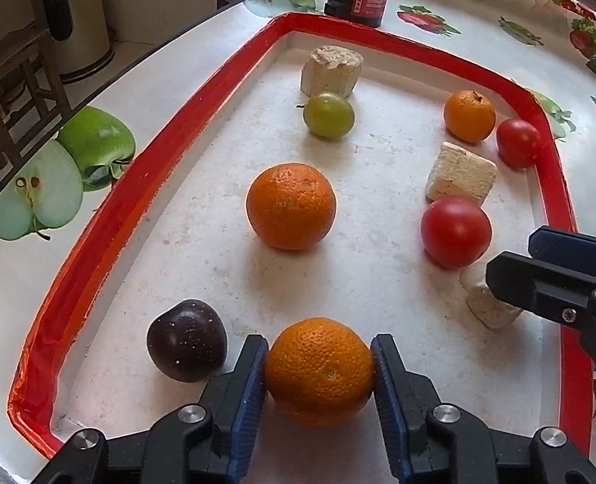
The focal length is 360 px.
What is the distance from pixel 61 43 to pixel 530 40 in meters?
1.854

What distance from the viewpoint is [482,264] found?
6.34 inches

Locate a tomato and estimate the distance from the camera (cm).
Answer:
[455, 231], 14.1 cm

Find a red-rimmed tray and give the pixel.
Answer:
[111, 212]

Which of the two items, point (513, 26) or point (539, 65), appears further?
point (513, 26)

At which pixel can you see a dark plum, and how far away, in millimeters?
(186, 341), 108 millimeters

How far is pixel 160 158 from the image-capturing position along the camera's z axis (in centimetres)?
15.2

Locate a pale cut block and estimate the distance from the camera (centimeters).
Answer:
[331,71], 20.0 centimeters

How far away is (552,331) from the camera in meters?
0.144

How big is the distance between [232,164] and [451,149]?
0.359ft

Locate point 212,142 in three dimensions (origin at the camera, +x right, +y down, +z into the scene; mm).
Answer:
(-47, -54, 189)

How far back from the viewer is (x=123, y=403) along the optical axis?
0.113 metres

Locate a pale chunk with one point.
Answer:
[493,308]

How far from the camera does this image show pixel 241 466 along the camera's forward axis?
0.070m

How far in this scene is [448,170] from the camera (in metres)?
0.160

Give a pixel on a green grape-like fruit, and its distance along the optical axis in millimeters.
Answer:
[328,114], 182 millimeters

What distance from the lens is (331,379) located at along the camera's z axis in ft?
0.316

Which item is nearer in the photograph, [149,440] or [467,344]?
[149,440]

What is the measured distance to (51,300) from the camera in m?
0.103

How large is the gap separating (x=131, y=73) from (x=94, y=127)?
47mm

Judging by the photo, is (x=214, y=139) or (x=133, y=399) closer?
(x=133, y=399)

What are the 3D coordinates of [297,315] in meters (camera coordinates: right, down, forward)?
(0.000, 0.028, 0.140)

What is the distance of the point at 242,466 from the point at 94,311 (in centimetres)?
9.0
